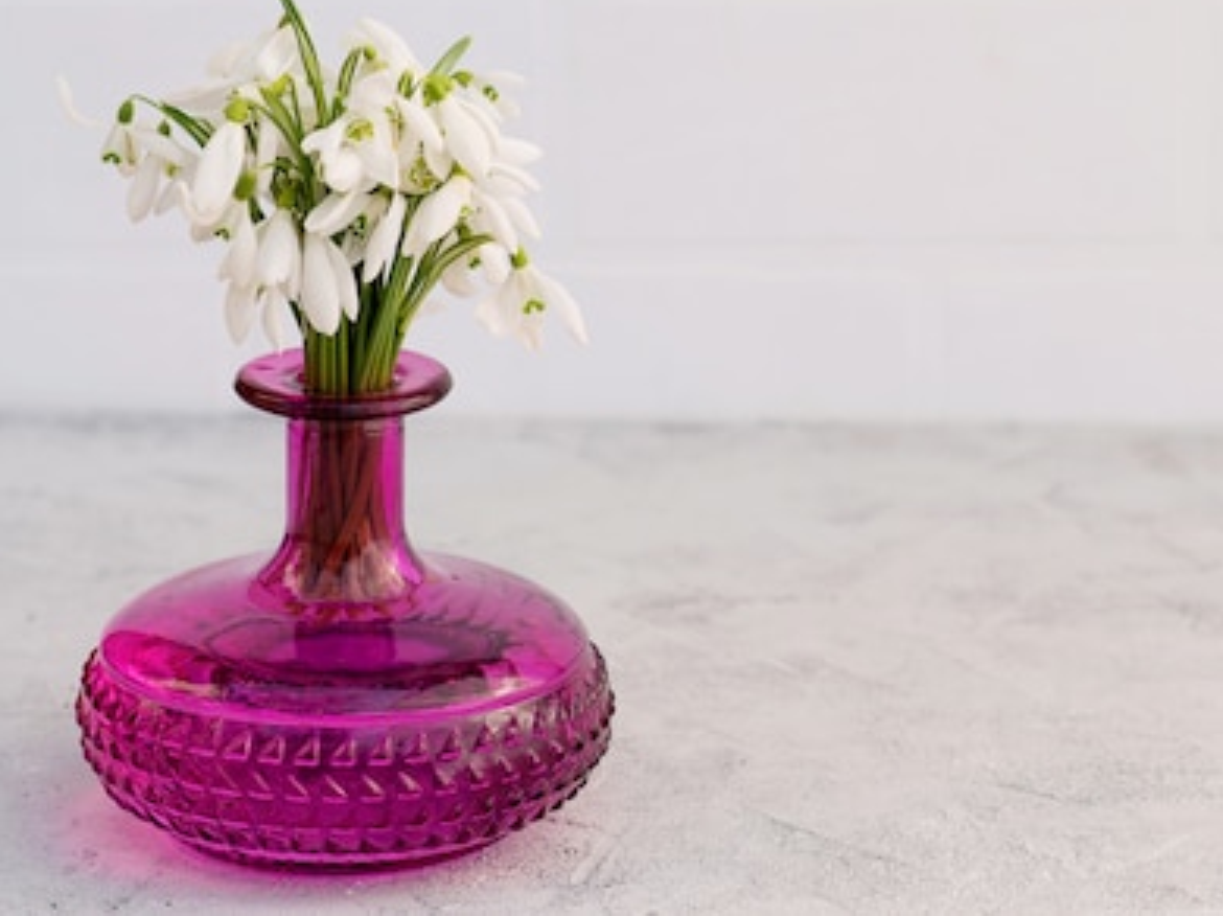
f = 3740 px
Based on the photo, the length of the vase neck is estimated at 5 cm.
In reality, the flower arrangement in vase at 343,597 is 11 cm wide.
The vase neck is roughly 2 cm across.
The overall length of the flower arrangement in vase at 343,597 works out to 16 cm.
A ruler laid along the glass rim of vase at 340,406 would read about 4 cm.
